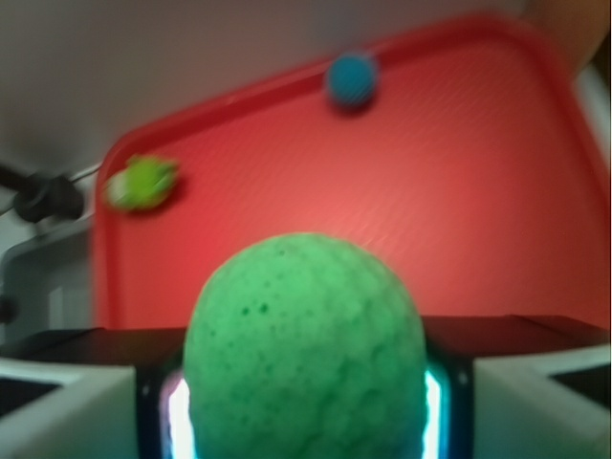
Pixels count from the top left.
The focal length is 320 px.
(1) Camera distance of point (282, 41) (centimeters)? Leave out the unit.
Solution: 24.9
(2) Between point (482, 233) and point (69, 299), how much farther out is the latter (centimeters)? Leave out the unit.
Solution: 11.7
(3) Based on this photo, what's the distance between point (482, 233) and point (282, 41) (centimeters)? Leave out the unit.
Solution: 21.4
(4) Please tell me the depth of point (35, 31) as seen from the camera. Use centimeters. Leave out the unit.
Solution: 20.0
